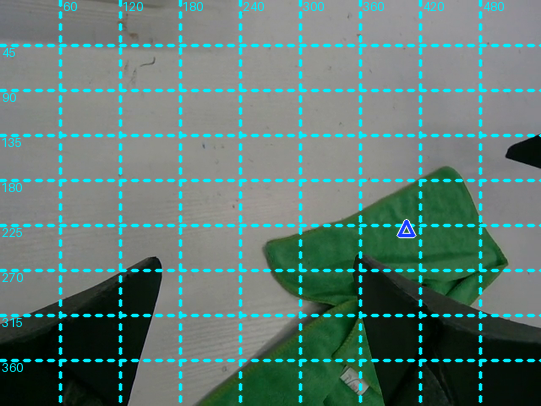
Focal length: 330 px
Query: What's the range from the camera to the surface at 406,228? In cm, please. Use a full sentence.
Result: In camera coordinates, the surface at 406,228 has a depth of 37.7 cm.
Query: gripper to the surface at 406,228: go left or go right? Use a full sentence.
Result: With the gripper as reference, the surface at 406,228 sits to the right.
